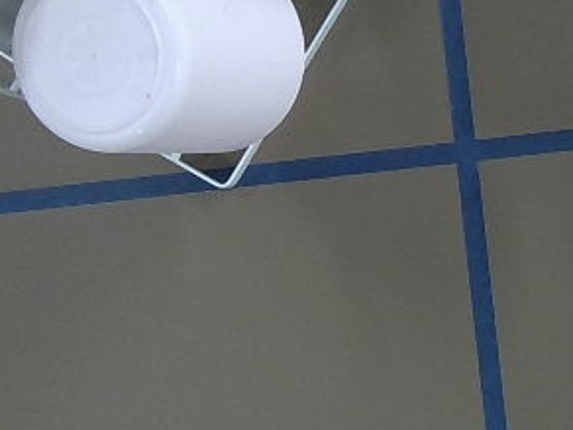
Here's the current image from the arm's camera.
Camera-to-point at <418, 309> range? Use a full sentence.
The point at <418, 309> has a depth from the camera of 423 mm.
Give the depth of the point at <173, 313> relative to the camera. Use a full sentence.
Looking through the camera, the point at <173, 313> is about 438 mm away.
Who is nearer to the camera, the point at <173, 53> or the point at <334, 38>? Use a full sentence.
Of the point at <173, 53> and the point at <334, 38>, the camera is closer to the point at <173, 53>.
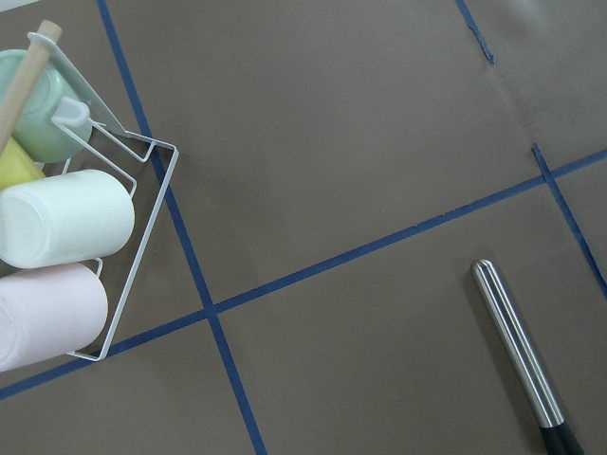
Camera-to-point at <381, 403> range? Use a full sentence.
The point at <381, 403> has a depth from the camera of 441 mm.
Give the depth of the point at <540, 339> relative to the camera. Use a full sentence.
Looking through the camera, the point at <540, 339> is about 462 mm away.
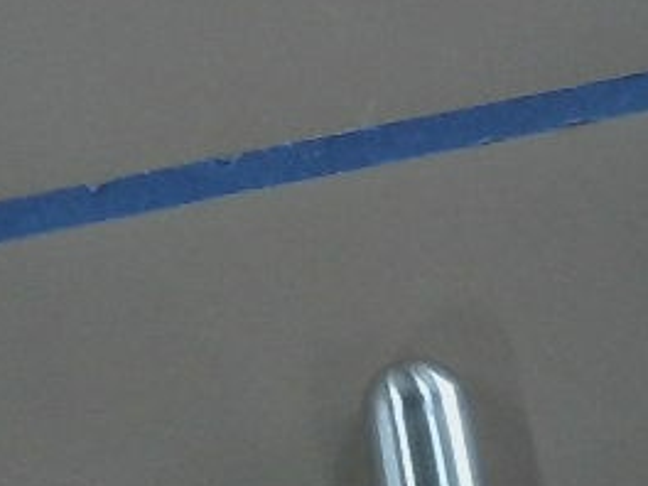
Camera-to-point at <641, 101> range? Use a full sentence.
The point at <641, 101> has a depth from the camera of 276 mm.
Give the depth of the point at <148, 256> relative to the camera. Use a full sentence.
Looking through the camera, the point at <148, 256> is about 281 mm away.
